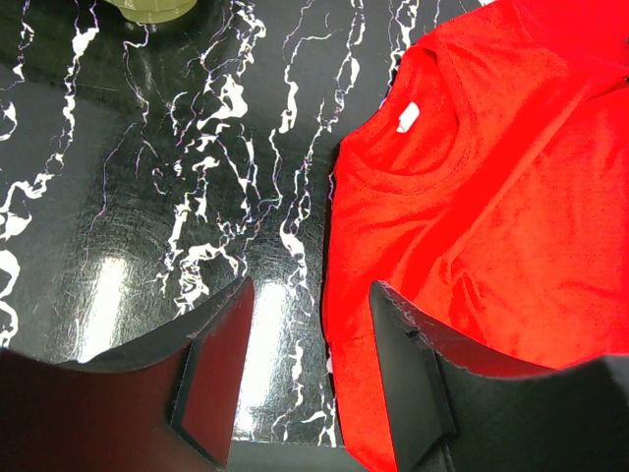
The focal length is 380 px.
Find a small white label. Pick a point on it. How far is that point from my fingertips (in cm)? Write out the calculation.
Where the fingertips would meet: at (311, 289), depth ≈ 14.9 cm
Small white label: at (409, 115), depth ≈ 39.2 cm
Forward = object depth - fingertip depth = 39.2 - 14.9 = 24.3 cm
Right of the fingertips ≈ 9.8 cm
Down from the fingertips ≈ -14.7 cm
Straight-line distance = sqrt(forward^2 + right^2 + down^2) = sqrt(24.3^2 + 9.8^2 + (-14.7)^2) = 30.0 cm
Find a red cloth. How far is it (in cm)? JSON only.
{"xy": [487, 210], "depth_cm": 41.0}
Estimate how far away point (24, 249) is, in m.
0.285
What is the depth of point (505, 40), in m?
0.442
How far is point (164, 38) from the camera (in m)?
0.329
